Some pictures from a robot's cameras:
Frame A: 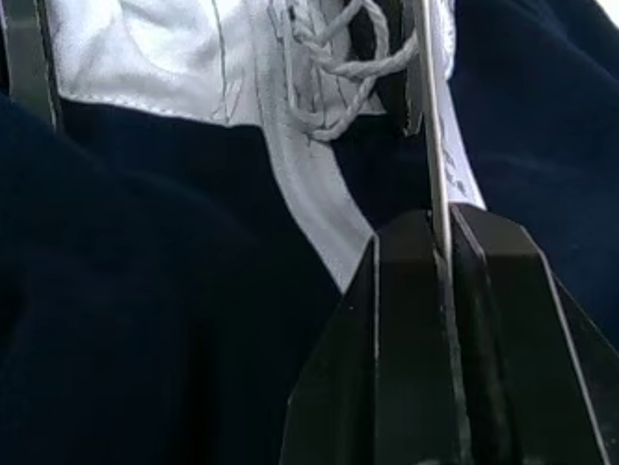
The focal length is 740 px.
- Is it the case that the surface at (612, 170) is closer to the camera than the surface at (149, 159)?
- No.
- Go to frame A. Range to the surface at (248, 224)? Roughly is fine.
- 135 mm from the camera.
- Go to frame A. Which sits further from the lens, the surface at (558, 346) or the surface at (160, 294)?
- The surface at (160, 294) lies farther out.
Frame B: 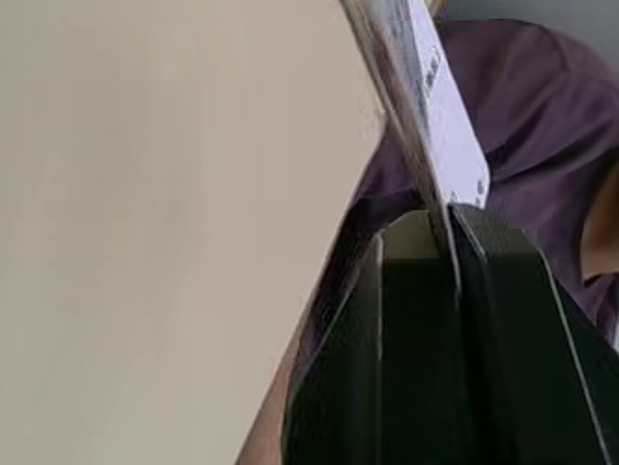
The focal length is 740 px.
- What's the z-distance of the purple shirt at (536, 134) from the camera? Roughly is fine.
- About 726 mm.
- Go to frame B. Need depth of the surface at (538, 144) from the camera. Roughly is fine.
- About 730 mm from the camera.
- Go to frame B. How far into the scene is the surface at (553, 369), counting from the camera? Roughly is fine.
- It's 64 mm away.
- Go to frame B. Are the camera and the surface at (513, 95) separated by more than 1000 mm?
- No.
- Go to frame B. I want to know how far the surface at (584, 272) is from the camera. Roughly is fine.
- Roughly 783 mm from the viewpoint.
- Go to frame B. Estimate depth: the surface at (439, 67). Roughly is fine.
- About 95 mm.
